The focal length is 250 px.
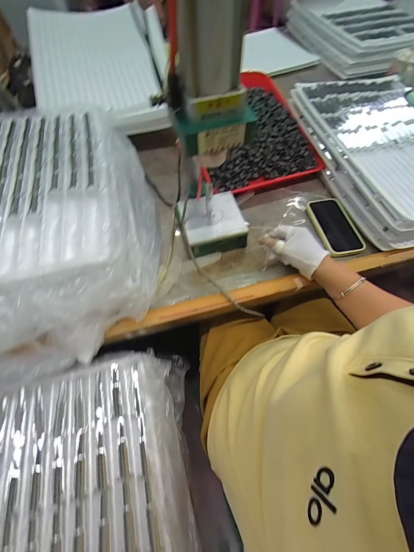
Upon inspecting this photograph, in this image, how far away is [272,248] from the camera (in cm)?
46.6

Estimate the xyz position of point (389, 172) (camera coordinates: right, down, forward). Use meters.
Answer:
(0.389, -0.222, 0.535)

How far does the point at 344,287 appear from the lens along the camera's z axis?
41.9 centimetres

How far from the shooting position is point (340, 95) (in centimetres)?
65.0

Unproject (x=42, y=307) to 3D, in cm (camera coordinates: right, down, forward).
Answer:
(-21.6, 4.1, 32.9)

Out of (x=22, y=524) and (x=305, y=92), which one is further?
(x=305, y=92)

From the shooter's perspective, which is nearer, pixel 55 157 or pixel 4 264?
pixel 4 264

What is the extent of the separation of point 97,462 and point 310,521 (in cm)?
33.9

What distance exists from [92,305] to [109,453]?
0.759 ft

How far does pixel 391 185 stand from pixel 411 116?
28.1cm

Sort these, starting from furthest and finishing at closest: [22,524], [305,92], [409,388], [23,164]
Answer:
1. [305,92]
2. [23,164]
3. [22,524]
4. [409,388]

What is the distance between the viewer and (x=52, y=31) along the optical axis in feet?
2.389

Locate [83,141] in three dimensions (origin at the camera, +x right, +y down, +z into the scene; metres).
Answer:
(-0.244, -0.268, 0.498)

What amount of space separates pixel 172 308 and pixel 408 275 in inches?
29.36

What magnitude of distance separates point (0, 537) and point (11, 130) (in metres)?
0.671

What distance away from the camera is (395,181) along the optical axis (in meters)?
0.518

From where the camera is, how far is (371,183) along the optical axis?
50.9 centimetres

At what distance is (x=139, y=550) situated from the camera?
1.054 ft

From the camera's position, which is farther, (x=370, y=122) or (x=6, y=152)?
(x=370, y=122)

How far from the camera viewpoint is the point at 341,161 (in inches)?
22.36

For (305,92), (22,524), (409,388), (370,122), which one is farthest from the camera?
(305,92)

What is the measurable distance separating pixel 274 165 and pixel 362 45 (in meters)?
0.719

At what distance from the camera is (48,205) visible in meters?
0.410
